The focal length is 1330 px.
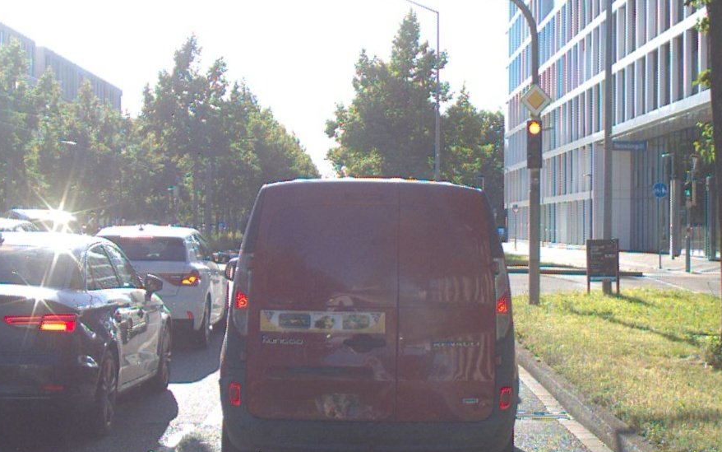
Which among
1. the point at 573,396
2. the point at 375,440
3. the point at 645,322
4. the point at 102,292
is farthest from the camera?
the point at 645,322

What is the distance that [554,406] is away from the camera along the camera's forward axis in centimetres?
1184

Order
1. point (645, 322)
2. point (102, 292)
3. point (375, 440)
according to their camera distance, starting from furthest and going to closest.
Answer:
point (645, 322) > point (102, 292) > point (375, 440)

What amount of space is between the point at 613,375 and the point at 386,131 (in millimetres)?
54719

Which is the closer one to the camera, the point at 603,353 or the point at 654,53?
the point at 603,353

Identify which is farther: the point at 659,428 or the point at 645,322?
the point at 645,322

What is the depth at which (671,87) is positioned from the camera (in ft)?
204

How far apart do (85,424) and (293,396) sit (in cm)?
259

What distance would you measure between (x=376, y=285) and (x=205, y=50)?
63511 mm

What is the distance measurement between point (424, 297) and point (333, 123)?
205 feet

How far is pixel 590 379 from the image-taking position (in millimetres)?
12170

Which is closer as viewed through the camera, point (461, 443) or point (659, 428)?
point (461, 443)

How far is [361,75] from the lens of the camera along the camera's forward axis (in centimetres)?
6919

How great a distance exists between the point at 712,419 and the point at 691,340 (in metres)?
7.24

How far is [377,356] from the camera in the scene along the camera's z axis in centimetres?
747

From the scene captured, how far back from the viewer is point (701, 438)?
8.78 m

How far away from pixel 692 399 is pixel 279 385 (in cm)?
459

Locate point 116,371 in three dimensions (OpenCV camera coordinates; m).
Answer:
(-1.80, 1.02, 9.85)

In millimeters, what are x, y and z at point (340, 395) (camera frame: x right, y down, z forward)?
(-115, 905, 7457)

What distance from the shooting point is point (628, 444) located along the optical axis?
30.0ft

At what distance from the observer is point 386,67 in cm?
6788

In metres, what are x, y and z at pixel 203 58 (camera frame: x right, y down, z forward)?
(-8.21, -8.31, 69.58)

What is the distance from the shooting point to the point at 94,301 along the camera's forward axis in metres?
9.58
